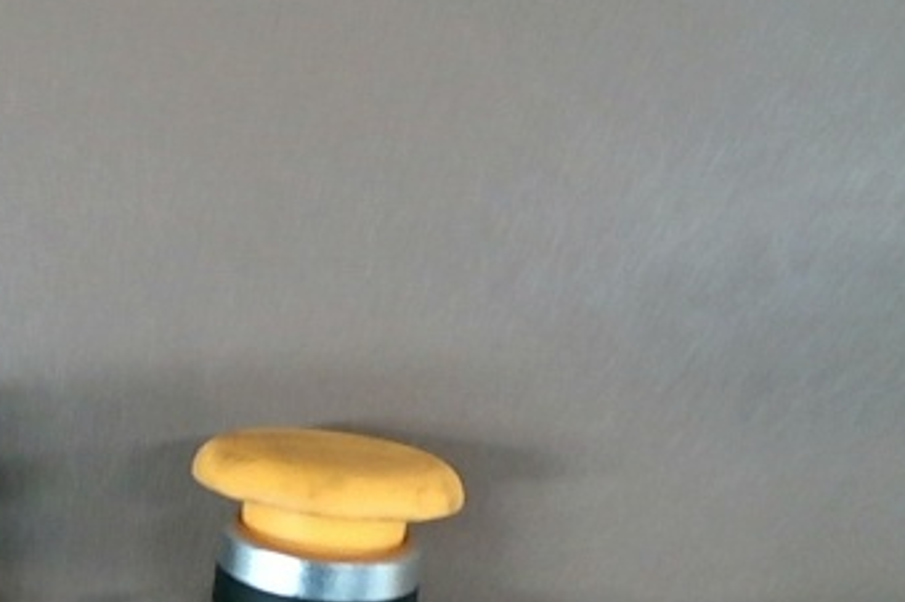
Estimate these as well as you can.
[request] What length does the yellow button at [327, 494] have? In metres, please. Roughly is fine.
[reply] 0.04
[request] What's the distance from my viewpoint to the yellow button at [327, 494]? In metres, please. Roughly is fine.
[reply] 0.14
